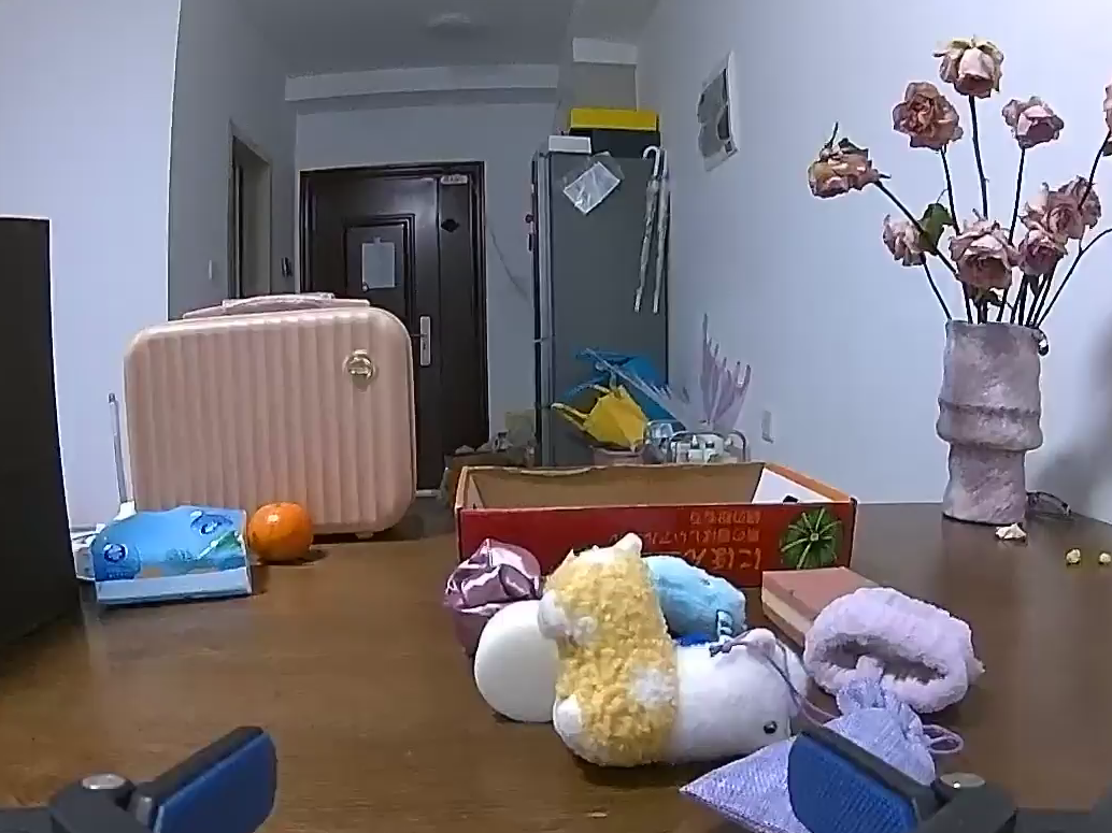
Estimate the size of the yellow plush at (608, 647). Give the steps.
Actual size ≈ 10.1 cm
Endpoints: (596, 548), (624, 766)
Size in pixels = √((624 − 596)² + (766 − 548)²) = 220 px
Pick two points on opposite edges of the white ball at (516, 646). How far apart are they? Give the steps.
Actual size ≈ 6.1 cm
Endpoints: (516, 603), (516, 719)
Size in pixels = 719 − 603 = 116 px
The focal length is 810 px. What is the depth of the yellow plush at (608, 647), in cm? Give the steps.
Distance from the camera = focal length × actual size / size in pixels = 810 × 10.1 / 220 = 37.2 cm
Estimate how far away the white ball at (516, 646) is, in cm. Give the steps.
Distance from the camera = focal length × actual size / size in pixels = 810 × 6.1 / 116 = 42.6 cm
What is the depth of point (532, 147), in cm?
467.8
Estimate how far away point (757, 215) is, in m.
2.174
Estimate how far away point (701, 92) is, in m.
2.556
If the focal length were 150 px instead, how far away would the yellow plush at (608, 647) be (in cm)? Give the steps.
Distance from the camera = focal length × actual size / size in pixels = 150 × 10.1 / 220 = 6.9 cm
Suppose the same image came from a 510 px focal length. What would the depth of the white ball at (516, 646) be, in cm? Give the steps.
Distance from the camera = focal length × actual size / size in pixels = 510 × 6.1 / 116 = 26.8 cm
